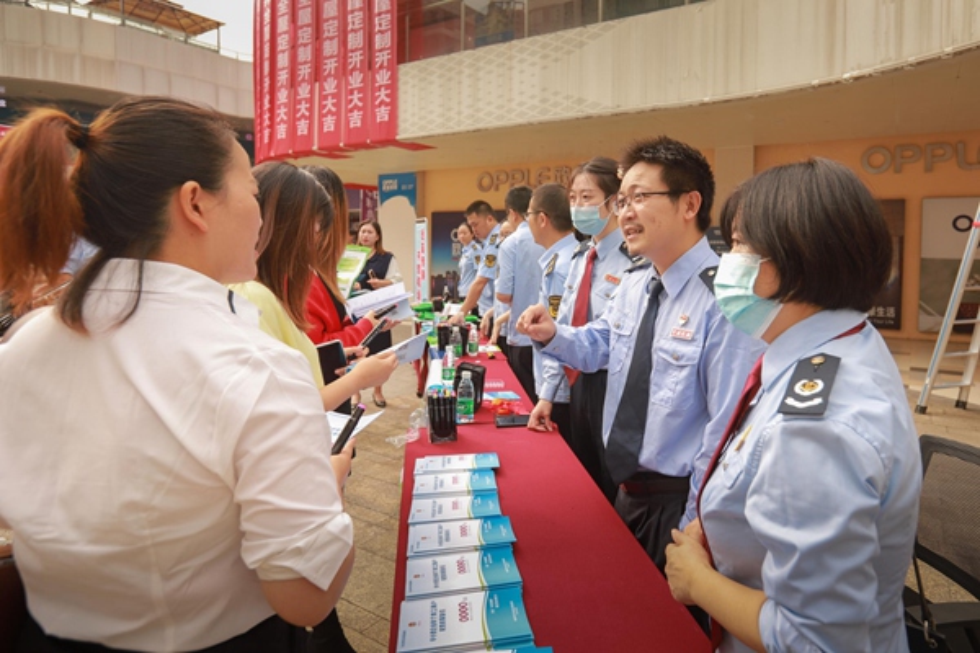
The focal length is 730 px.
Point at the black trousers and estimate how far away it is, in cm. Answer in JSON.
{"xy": [590, 430], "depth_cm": 196.4}
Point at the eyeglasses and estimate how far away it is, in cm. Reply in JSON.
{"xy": [636, 199], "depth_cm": 152.5}
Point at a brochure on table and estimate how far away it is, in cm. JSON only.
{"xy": [461, 572], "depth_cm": 111.6}
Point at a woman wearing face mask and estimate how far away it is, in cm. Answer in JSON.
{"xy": [592, 304], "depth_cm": 213.2}
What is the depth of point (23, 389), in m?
0.785
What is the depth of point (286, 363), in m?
0.777
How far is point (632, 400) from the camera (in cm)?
149.1
